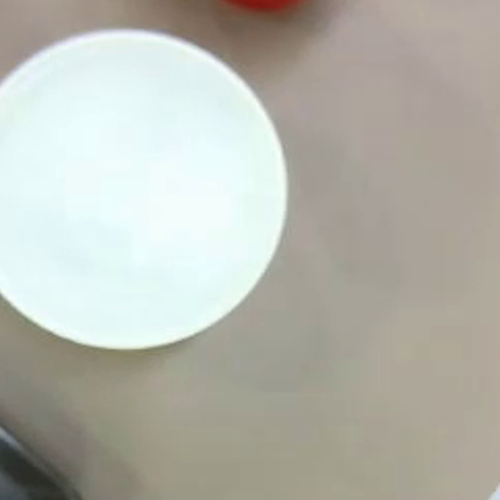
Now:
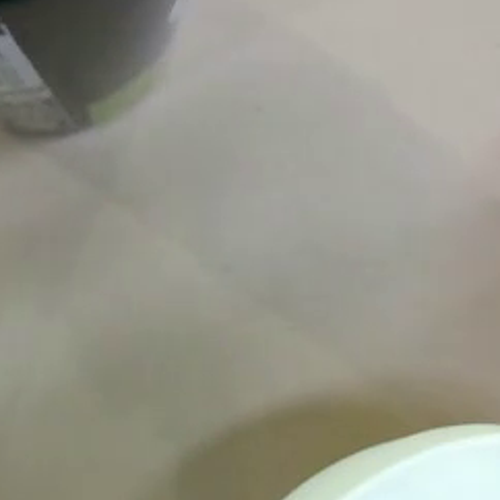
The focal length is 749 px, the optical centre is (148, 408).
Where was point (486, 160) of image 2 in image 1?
out of view
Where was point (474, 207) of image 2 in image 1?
out of view
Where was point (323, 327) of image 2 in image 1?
out of view
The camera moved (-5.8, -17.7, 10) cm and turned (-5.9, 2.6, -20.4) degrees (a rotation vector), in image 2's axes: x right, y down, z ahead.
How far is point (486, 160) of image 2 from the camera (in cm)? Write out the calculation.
Match in image 1: out of view, so can't triangulate
Depth by eye ≈ 16.6 cm
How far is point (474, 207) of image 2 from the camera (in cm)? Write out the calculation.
Match in image 1: out of view, so can't triangulate
Depth by eye ≈ 16.9 cm
